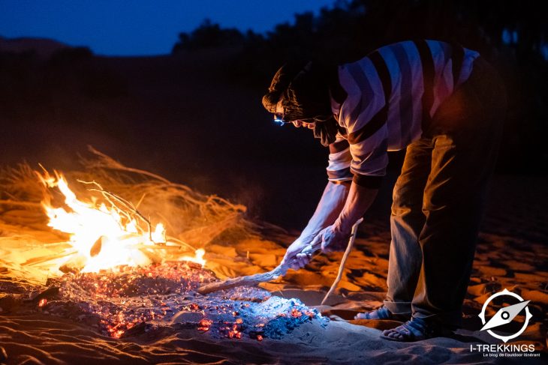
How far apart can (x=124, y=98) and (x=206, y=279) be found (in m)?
11.1

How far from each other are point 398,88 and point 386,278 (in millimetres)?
2257

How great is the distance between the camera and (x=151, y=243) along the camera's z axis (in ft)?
12.7

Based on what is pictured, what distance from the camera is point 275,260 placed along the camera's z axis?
453cm

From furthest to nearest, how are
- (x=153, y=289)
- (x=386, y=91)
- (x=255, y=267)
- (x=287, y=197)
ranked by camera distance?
(x=287, y=197) > (x=255, y=267) > (x=153, y=289) > (x=386, y=91)

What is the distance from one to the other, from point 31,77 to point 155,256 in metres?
10.2

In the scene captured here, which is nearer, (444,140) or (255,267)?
(444,140)

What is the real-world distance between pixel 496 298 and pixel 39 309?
3.05 meters

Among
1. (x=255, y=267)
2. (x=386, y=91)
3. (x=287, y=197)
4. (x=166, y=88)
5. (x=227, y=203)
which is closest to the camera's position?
(x=386, y=91)

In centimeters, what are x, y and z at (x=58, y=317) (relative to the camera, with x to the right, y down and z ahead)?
(-114, 71, 264)

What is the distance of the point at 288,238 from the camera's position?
5.43m

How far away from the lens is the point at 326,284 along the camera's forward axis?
4059 mm

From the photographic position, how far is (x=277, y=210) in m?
6.45

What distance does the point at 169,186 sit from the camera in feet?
18.8

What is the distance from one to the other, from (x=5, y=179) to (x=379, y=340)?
4.71 metres

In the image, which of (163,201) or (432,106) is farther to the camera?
(163,201)

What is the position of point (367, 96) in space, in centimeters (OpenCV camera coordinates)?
(44, -41, 237)

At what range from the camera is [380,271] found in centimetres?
445

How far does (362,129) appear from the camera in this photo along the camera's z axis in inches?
93.4

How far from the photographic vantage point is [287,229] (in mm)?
5871

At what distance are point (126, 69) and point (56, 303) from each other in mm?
17631

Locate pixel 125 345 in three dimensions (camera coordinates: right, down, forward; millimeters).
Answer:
(-697, 766, 2359)
